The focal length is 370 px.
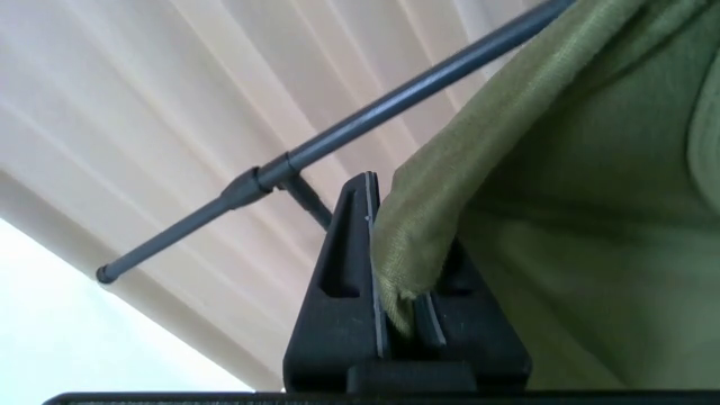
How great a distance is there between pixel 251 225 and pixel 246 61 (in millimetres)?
410

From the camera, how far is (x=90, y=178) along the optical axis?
2.866 feet

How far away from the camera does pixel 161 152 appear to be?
811mm

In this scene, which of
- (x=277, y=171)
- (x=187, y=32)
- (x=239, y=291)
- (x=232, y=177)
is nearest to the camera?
(x=277, y=171)

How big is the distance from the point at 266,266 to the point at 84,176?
48.7cm

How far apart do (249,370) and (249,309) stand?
423 mm

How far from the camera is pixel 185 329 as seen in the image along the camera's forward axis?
4.202 ft

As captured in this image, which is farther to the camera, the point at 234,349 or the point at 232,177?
the point at 234,349

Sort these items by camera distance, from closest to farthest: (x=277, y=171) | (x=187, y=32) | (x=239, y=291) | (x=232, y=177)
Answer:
(x=277, y=171) < (x=187, y=32) < (x=232, y=177) < (x=239, y=291)

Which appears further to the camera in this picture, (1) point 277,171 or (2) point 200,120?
(2) point 200,120

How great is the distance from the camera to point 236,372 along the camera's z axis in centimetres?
146.0

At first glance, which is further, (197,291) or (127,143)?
(197,291)

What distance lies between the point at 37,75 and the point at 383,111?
77.9 cm

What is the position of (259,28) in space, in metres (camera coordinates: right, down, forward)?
(-0.166, -0.305, 0.640)

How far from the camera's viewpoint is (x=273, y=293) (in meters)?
1.10

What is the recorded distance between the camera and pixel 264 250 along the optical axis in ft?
3.22

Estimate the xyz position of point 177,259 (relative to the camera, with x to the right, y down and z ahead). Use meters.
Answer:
(-0.501, 0.159, 1.039)

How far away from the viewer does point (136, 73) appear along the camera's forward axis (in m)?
0.71

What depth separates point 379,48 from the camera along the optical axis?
0.64m

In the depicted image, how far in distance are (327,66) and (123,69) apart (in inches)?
15.64

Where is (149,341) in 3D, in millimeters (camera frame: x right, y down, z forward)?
(-629, 424, 1121)

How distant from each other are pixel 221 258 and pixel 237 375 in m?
0.71

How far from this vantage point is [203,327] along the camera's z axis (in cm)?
126.4
